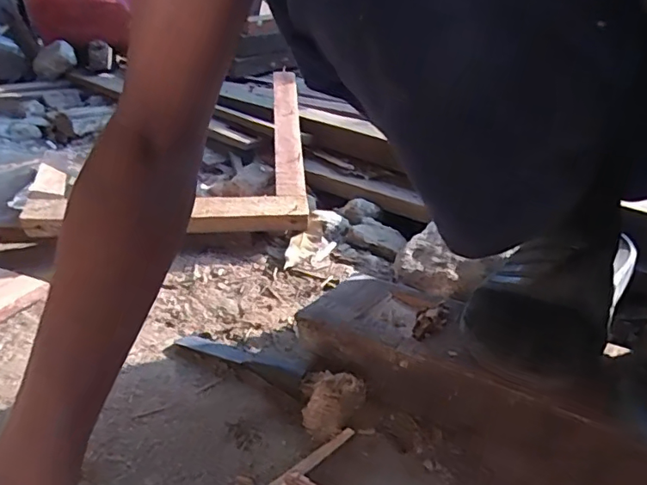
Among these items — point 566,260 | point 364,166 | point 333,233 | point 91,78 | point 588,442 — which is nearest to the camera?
point 588,442

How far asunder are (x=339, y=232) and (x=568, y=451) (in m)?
0.442

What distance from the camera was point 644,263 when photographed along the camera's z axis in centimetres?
51.7

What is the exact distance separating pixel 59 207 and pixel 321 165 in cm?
40.0

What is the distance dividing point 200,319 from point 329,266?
0.182 m

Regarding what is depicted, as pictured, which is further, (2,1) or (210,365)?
(2,1)

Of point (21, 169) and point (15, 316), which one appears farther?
point (21, 169)

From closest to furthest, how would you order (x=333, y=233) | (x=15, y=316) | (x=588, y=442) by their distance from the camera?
(x=588, y=442) → (x=15, y=316) → (x=333, y=233)

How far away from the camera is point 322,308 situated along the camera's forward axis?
494mm

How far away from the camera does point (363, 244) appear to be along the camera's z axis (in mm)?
716

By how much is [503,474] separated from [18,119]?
1.478m

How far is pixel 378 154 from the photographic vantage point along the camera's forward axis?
85.0cm

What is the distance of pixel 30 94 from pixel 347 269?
1300 millimetres

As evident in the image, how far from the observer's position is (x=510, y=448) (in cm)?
38.0

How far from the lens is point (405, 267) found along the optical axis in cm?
61.1

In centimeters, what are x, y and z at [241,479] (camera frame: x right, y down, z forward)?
(-6.2, 18.0, 39.9)

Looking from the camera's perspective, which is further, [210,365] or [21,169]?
[21,169]

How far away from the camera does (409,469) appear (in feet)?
1.305

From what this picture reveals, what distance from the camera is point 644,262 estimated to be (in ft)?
1.699

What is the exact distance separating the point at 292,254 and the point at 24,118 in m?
1.125

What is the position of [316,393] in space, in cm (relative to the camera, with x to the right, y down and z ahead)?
(-0.6, 12.0, 41.7)

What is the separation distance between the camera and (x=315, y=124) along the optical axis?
2.942 feet

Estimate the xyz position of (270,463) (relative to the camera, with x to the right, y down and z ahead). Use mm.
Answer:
(-41, 172, 407)
